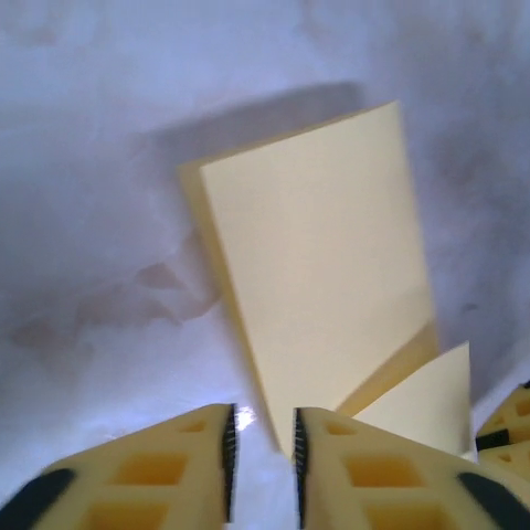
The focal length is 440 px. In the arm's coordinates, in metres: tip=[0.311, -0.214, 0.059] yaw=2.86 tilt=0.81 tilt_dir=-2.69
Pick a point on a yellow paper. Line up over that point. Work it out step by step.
Yellow paper: at (306, 214)
Spot straight below the gripper: (169, 388)
Offset right in the image ≈ 0.050 m
Offset up in the image ≈ 0.058 m
Image right, in the arm's axes = (cos(yaw), sin(yaw)) = (cos(2.86), sin(2.86)) = (-0.961, 0.278)
Image up, in the arm's axes = (-sin(yaw), cos(yaw)) = (-0.278, -0.961)
Move = offset right × image right + offset up × image up = 0.050 × (-0.961, 0.278) + 0.058 × (-0.278, -0.961) = (-0.064, -0.042) m
New position = tip + move = (0.311, -0.214) + (-0.064, -0.042) = (0.247, -0.256) m
Length of the move = √((-0.064)² + (-0.042)²) = 0.077 m
Lined up to begin with (within 0.02 m)? 0.077 ≥ 0.02, so no
